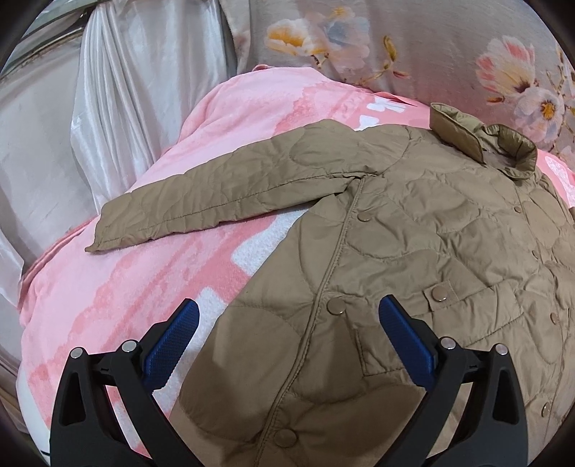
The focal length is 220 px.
**Question:** Along the viewing direction, how far away is pixel (222,181)? [m] Return JSON.
**Answer:** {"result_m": 0.270}

**Question:** Is a tan quilted jacket in the frame? Return JSON.
**Answer:** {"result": true}

